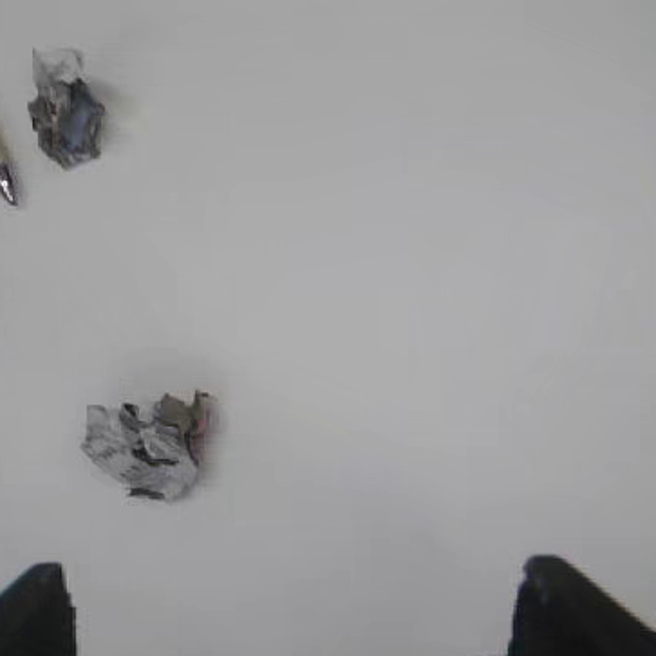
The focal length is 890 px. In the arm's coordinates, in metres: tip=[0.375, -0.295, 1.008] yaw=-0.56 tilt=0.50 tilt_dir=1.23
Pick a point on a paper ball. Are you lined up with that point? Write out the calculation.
Paper ball: pixel (147, 447)
Spot straight below the gripper: (346, 498)
Error right in the picture ~ -0.075 m
Error up in the picture ~ 0.022 m
Picture right, in the arm's axes = (cos(yaw), sin(yaw)) = (cos(-0.56), sin(-0.56)) = (0.847, -0.531)
Picture up, in the arm's axes = (-sin(yaw), cos(yaw)) = (0.531, 0.847)
Move = error right * picture right + error up * picture up = -0.075 * (0.847, -0.531) + 0.022 * (0.531, 0.847) = (-0.052, 0.058) m
Goal = tip + move = (0.375, -0.295) + (-0.052, 0.058) = (0.323, -0.237) m
Length of the move = sqrt((-0.052)**2 + 0.058**2) = 0.078 m
Lined up (within 0.02 m)? 0.078 >= 0.02, so no
